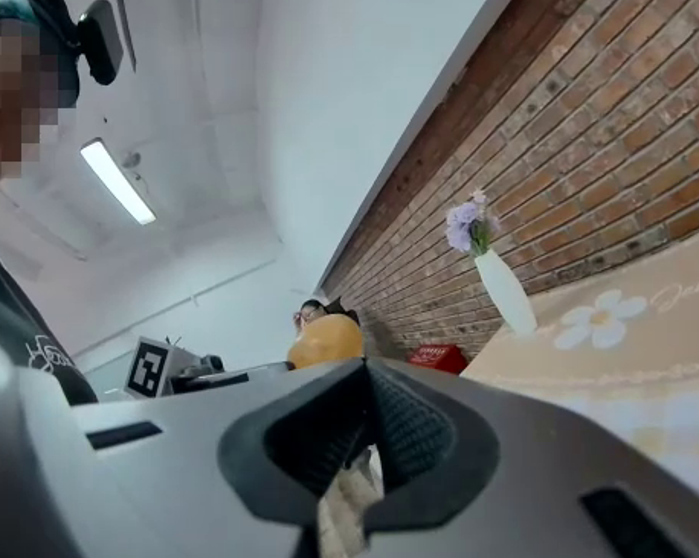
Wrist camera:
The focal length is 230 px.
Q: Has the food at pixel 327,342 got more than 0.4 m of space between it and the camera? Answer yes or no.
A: no
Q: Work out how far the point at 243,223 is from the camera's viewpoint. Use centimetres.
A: 337.8 cm
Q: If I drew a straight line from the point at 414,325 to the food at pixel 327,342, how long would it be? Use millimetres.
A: 1451 mm
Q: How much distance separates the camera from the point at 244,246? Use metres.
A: 3.298 m
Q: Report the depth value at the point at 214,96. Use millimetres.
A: 1567 mm
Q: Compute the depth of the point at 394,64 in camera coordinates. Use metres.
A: 0.562 m
